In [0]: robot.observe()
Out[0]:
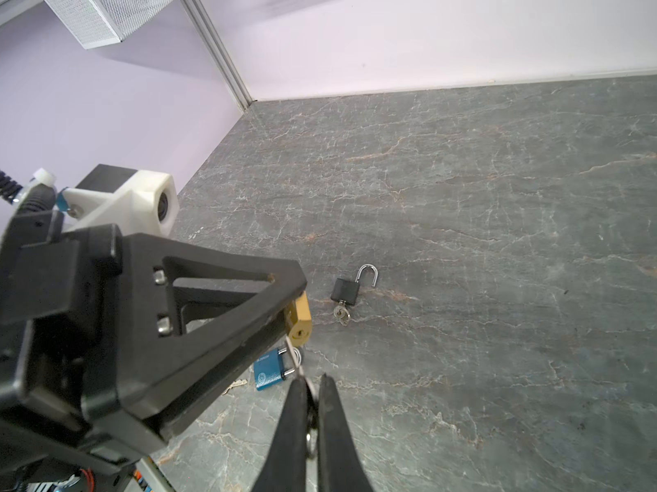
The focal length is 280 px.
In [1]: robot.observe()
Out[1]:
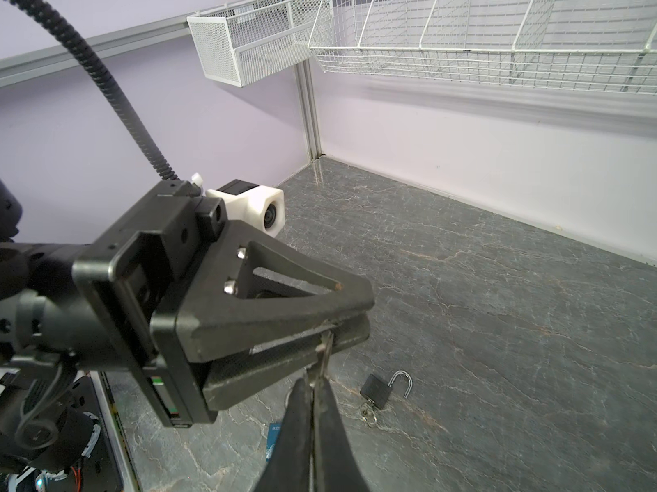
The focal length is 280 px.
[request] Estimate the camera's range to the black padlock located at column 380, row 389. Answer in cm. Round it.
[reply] roughly 37 centimeters
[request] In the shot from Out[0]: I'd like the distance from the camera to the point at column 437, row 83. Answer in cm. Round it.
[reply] roughly 56 centimeters
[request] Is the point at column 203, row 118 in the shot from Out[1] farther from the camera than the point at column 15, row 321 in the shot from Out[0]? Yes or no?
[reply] yes
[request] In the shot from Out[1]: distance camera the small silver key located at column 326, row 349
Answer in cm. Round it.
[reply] roughly 12 centimeters
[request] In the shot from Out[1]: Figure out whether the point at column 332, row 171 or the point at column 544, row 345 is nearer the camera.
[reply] the point at column 544, row 345
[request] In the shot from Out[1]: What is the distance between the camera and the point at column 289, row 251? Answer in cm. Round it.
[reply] roughly 14 centimeters
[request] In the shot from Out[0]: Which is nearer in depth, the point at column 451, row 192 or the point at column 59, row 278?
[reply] the point at column 59, row 278
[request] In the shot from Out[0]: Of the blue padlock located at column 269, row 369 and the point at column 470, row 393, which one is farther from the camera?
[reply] the blue padlock located at column 269, row 369
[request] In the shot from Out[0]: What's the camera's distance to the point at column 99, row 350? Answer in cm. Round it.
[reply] roughly 8 centimeters
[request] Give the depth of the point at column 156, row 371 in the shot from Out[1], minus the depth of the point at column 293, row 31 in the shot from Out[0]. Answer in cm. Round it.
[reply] -51 centimeters
